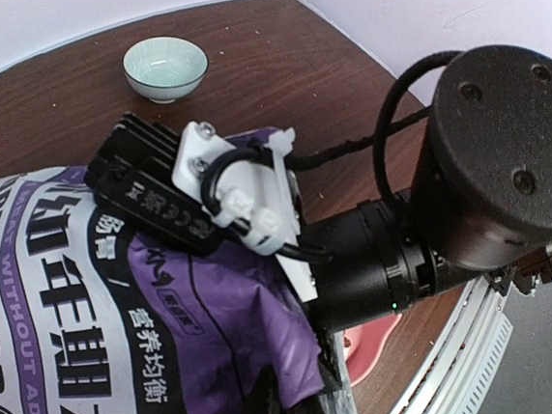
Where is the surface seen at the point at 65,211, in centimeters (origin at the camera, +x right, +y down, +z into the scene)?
(-7.5, 0.1, 9.9)

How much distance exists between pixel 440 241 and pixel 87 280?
0.11m

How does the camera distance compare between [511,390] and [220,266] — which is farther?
[511,390]

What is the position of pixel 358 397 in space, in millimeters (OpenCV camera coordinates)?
(89, 207, 305)

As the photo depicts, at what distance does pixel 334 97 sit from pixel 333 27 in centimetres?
27.5

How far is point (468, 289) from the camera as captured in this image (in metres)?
0.42

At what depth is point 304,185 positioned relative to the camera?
41.7 cm

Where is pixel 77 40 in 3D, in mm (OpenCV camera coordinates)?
(-334, -282, 429)

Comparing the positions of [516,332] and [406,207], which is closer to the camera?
[406,207]

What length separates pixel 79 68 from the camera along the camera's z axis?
40.0cm

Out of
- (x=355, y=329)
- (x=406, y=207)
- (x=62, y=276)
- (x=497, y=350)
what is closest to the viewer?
(x=62, y=276)

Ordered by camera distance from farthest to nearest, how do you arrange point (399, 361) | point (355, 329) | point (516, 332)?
point (516, 332) > point (399, 361) > point (355, 329)

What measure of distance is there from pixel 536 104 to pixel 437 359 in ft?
1.29

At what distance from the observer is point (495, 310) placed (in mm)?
420

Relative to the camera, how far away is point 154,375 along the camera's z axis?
0.283 ft

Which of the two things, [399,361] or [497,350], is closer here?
[399,361]

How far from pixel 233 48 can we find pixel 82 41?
0.26 m

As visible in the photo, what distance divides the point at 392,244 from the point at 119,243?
0.10 metres

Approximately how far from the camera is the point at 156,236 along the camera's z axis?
0.337 feet

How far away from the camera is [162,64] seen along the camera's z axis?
40.6 cm

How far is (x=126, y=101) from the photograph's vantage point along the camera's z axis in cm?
39.6

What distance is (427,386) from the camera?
33.2 cm

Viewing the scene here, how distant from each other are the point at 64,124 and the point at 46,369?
37.5 cm
